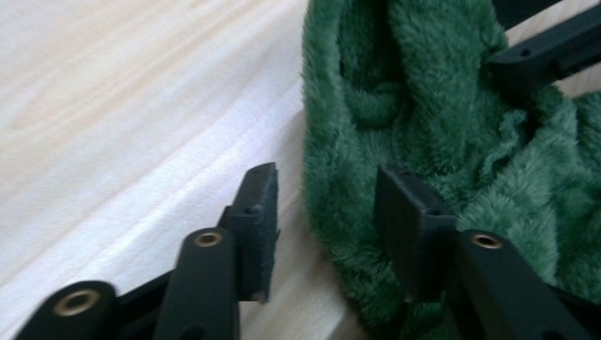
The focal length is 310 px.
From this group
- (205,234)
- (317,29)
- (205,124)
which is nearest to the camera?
(205,234)

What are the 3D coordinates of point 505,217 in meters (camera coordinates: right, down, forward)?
(0.062, 0.014, 0.094)

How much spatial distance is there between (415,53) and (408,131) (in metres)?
0.031

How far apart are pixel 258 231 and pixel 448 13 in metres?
0.111

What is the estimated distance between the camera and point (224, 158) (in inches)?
5.46

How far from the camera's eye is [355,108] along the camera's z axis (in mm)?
130

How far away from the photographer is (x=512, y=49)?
0.124 metres

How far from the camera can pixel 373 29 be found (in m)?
0.128

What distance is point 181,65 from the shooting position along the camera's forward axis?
152 mm

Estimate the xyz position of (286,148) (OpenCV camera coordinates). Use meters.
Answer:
(-0.007, -0.010, 0.146)

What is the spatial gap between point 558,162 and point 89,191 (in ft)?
0.591

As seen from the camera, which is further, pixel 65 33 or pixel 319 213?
pixel 65 33

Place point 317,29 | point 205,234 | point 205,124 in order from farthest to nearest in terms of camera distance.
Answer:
point 205,124 → point 317,29 → point 205,234

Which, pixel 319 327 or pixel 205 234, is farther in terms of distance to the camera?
pixel 319 327

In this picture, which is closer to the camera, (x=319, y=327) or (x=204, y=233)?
(x=204, y=233)

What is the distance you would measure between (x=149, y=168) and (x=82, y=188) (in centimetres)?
2.6

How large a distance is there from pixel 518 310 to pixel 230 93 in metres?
0.136

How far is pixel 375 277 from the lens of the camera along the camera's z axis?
116 mm

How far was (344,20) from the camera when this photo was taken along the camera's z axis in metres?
0.122

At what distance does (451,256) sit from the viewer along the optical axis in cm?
7.2

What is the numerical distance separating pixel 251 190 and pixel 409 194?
41 mm

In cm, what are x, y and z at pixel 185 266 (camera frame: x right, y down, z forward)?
(-2.2, 1.9, 6.0)

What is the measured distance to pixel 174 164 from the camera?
134mm
